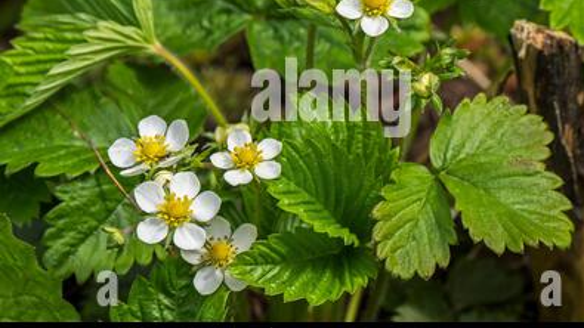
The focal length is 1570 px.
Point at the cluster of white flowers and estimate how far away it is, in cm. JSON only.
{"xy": [187, 197], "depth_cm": 29.7}
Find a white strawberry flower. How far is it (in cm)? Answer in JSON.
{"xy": [176, 210], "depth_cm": 29.5}
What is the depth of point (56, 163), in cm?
33.0
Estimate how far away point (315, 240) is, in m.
0.310
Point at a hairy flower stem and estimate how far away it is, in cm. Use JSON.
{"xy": [191, 82], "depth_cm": 34.2}
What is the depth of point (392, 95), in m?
0.420
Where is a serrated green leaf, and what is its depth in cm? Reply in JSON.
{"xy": [500, 175], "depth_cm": 31.0}
